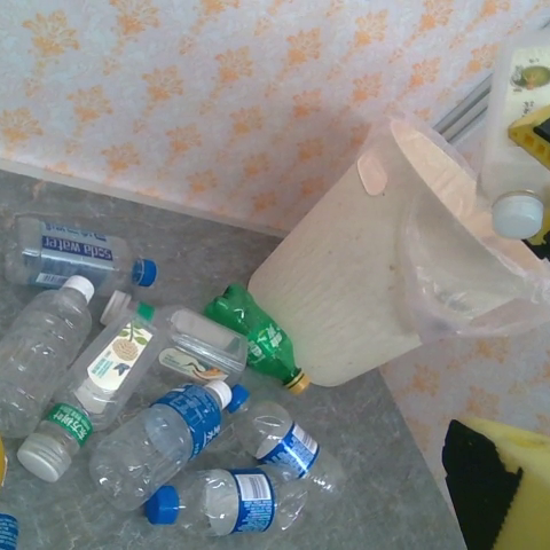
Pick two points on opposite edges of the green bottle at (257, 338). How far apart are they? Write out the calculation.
Real size ≈ 15.6 cm
Endpoints: (219, 297), (302, 388)
Apparent size = sqrt((302 - 219)^2 + (388 - 297)^2) = 123 px
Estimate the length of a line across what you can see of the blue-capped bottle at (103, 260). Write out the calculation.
Real size ≈ 16.2 cm
Endpoints: (7, 248), (156, 268)
Apparent size = sqrt((156 - 7)^2 + (268 - 248)^2) = 150 px
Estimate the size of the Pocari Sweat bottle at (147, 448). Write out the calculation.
Real size ≈ 16.1 cm
Endpoints: (99, 491), (222, 383)
Apparent size = sqrt((222 - 99)^2 + (491 - 383)^2) = 164 px
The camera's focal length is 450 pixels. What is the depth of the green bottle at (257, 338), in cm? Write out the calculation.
Depth = focal length * real size / apparent size = 450 * 15.6 / 123 = 57.1 cm
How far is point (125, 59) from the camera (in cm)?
52.8
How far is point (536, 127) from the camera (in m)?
0.305
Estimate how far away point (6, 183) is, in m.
0.536
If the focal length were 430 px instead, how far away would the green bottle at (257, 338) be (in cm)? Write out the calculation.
Depth = focal length * real size / apparent size = 430 * 15.6 / 123 = 54.5 cm
